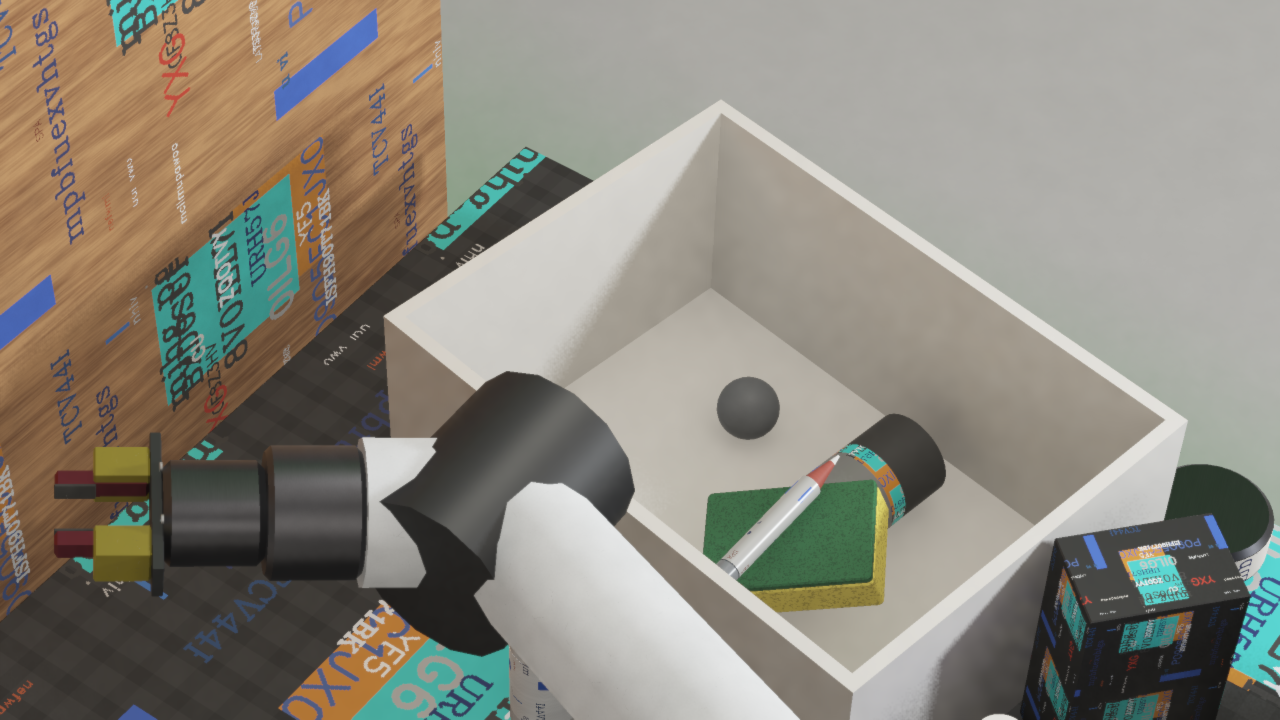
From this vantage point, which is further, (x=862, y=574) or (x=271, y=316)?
(x=271, y=316)

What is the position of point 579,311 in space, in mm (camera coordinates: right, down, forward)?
(-41, -33, 1933)

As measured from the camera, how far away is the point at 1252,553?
1.850 m

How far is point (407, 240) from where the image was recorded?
224.5 centimetres

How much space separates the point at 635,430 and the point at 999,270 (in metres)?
1.258

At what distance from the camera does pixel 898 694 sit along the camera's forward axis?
5.395ft

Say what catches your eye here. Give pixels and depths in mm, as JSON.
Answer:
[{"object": "sponge", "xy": [810, 548], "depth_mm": 1753}, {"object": "ball", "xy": [748, 408], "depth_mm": 1915}]

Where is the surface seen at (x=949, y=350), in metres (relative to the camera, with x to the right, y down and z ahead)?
(0.202, -0.006, 1.869)

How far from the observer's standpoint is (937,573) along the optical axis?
1869mm

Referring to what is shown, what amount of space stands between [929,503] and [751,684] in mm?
592

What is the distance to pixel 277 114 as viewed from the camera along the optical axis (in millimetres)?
2003

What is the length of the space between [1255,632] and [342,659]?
0.587m

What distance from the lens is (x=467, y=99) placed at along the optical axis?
3.306 meters

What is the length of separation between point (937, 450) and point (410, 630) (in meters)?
0.363

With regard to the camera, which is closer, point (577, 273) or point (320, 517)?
point (320, 517)

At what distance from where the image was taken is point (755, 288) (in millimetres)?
2002

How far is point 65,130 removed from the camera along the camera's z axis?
180.3 cm

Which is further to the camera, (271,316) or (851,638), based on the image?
(271,316)
